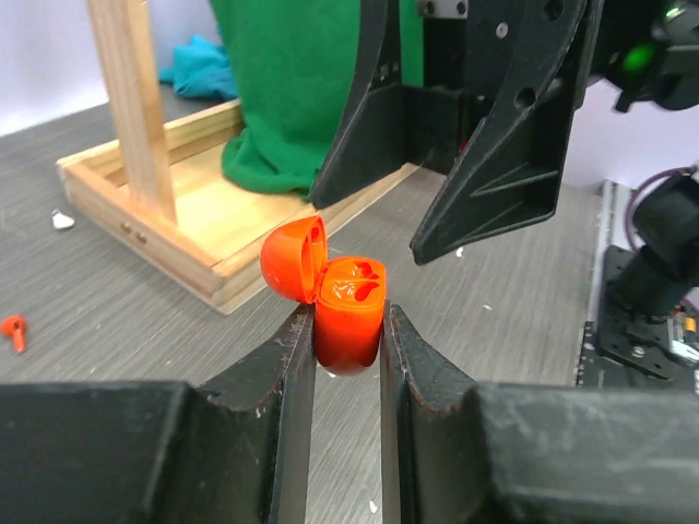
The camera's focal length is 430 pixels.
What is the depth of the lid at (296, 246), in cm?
12.9
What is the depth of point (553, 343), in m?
0.42
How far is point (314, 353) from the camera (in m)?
0.13
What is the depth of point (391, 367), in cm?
9.1
